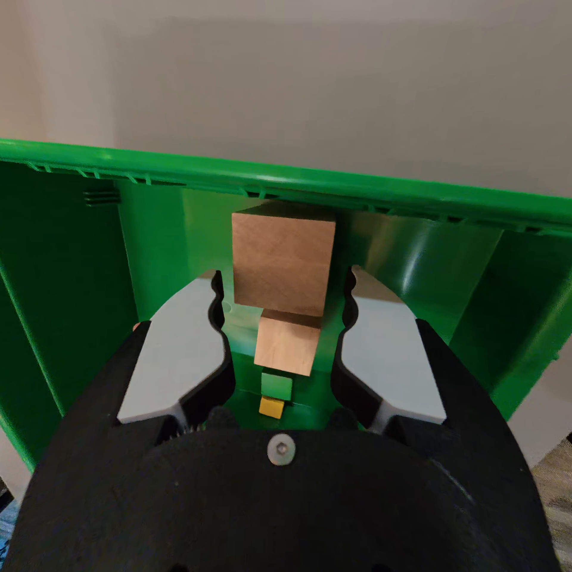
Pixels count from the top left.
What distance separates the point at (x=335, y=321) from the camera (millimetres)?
The point at (x=335, y=321) sits about 188 millimetres away.
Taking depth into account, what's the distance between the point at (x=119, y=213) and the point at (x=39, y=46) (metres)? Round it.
Looks like 0.11 metres.
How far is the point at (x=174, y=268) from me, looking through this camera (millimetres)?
196 millimetres.
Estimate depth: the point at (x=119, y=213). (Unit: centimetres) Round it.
The depth is 19 centimetres.
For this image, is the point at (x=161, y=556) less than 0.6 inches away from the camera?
no
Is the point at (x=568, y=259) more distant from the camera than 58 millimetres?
yes
